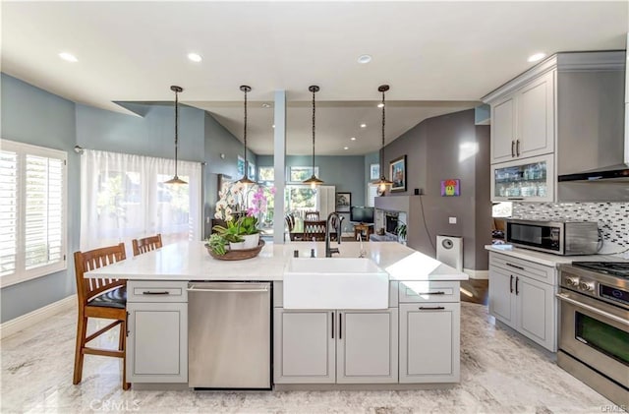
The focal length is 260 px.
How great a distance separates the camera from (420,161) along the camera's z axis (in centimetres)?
523

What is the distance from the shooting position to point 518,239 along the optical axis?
2.76 metres

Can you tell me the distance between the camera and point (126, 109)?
3693mm

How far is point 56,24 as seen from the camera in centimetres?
190

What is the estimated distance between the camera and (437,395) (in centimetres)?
185

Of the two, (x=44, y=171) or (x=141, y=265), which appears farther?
(x=44, y=171)

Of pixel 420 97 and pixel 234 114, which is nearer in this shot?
pixel 420 97

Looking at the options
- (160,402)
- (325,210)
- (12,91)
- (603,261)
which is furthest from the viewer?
(325,210)

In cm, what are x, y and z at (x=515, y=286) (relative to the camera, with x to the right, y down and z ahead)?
(198, 78, 258)

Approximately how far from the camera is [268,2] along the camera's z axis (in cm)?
170

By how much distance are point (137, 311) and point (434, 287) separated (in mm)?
2077

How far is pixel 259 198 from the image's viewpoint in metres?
2.27

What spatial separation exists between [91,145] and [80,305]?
2600 millimetres

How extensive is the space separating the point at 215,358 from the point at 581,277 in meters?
2.77

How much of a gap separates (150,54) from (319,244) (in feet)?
7.93

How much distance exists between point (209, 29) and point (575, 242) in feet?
11.6

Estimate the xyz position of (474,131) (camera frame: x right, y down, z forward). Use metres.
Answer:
(2.72, -1.29, 4.46)

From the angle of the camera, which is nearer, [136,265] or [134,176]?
[136,265]

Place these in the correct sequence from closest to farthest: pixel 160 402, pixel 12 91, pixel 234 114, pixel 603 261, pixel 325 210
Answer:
pixel 160 402 → pixel 603 261 → pixel 12 91 → pixel 234 114 → pixel 325 210

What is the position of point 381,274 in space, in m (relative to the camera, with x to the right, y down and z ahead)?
(0.46, 0.46, 1.79)

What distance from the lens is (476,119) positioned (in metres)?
4.35

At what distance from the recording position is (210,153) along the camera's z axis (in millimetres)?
4664

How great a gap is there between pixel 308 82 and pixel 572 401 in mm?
3401
